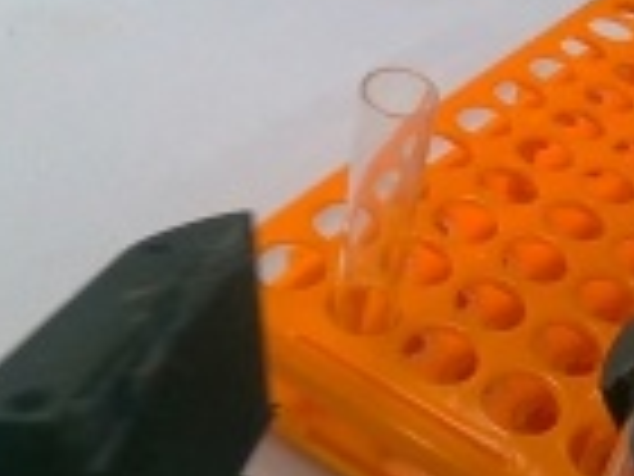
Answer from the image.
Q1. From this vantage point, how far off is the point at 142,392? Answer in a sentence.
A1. Judging by eye, the point at 142,392 is 0.080 m from the camera.

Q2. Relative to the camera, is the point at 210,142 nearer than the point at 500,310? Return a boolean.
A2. False

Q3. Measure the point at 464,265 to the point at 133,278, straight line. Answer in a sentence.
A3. As the crow flies, the point at 464,265 to the point at 133,278 is 0.167 m.

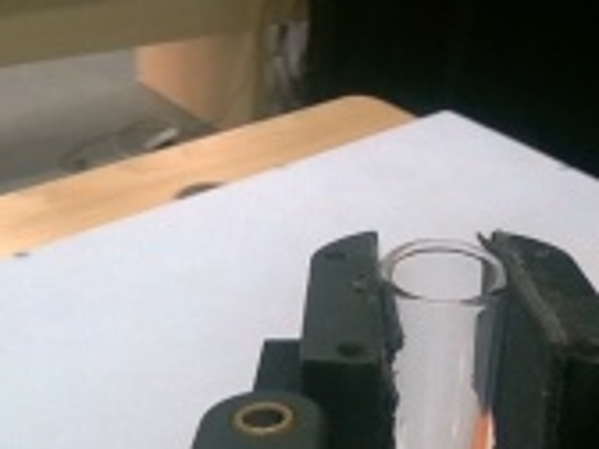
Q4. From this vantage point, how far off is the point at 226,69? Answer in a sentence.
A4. Judging by eye, the point at 226,69 is 2.091 m from the camera.

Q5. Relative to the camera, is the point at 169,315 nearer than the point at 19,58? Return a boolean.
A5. True

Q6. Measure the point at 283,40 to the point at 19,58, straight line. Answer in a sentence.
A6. As the crow flies, the point at 283,40 to the point at 19,58 is 0.643 m.

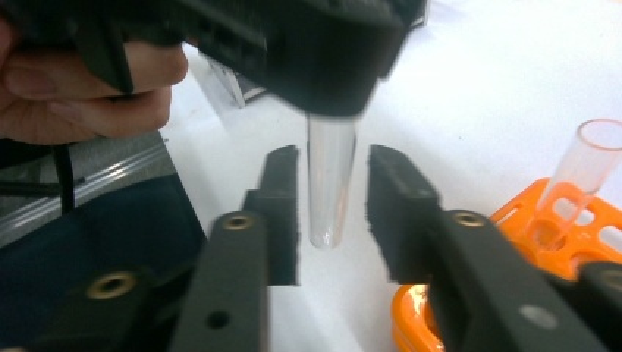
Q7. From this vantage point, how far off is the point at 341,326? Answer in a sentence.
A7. Judging by eye, the point at 341,326 is 0.185 m from the camera.

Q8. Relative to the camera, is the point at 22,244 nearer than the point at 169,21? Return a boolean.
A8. False

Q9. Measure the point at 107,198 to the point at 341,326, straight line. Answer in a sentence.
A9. As the crow flies, the point at 107,198 to the point at 341,326 is 0.268 m.

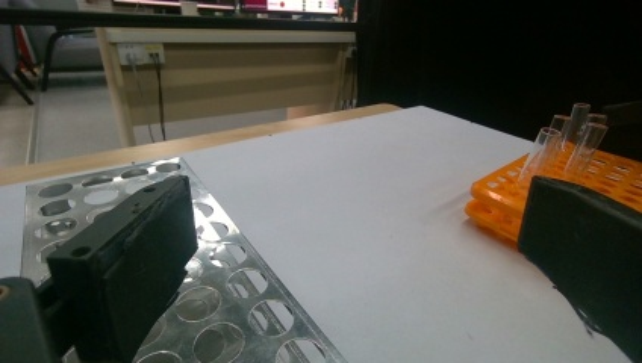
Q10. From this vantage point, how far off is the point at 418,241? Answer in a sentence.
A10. Judging by eye, the point at 418,241 is 0.316 m from the camera.

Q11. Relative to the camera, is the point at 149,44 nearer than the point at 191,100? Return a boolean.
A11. True

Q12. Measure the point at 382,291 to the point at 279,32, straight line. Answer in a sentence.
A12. As the crow flies, the point at 382,291 to the point at 279,32 is 1.664 m.

